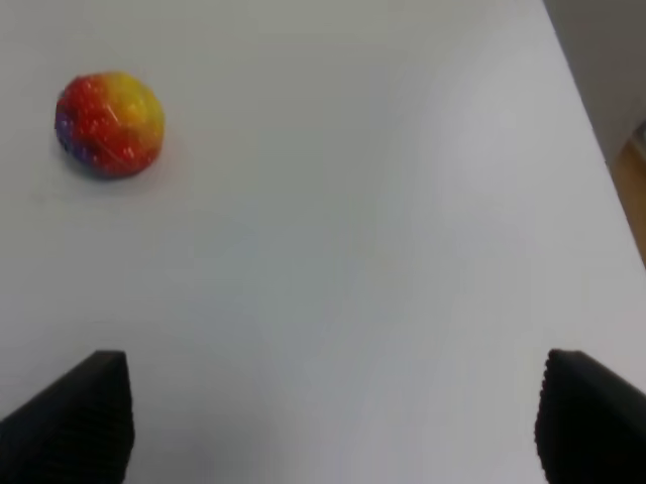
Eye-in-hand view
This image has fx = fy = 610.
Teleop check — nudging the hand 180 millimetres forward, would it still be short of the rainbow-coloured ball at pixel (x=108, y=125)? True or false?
True.

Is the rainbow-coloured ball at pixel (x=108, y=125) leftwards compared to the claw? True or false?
True.

